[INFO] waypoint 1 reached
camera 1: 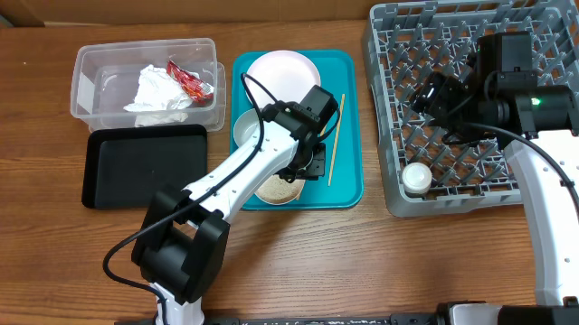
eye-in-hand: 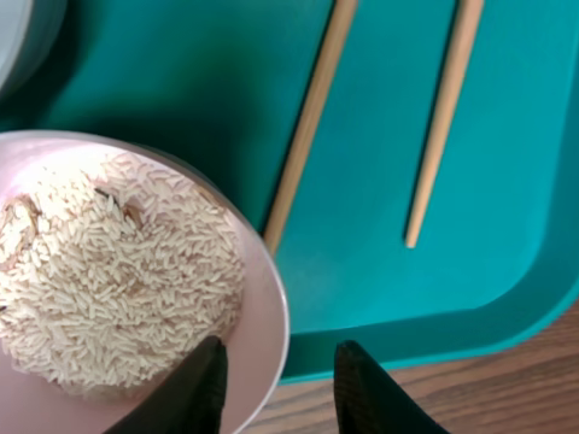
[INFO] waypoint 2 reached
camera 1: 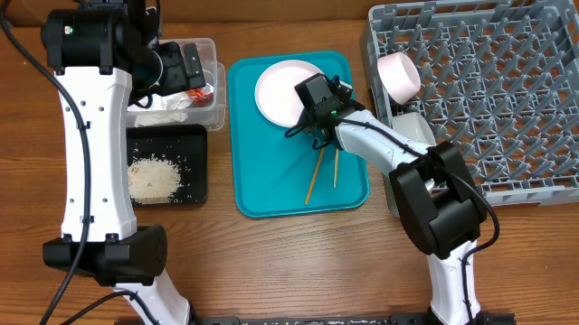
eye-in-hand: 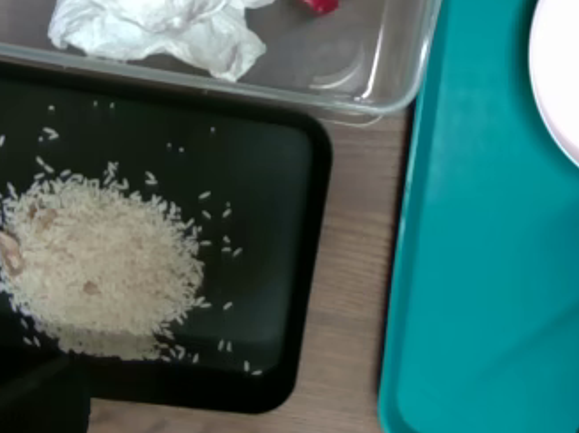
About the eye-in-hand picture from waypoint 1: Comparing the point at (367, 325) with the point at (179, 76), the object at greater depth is the point at (367, 325).
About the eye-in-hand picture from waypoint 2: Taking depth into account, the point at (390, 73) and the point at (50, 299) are 0.262 m apart.
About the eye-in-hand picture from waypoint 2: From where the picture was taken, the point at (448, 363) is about 0.397 m away.
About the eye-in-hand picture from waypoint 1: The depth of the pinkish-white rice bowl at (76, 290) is 0.141 m.
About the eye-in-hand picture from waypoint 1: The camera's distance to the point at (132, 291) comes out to 0.143 m.
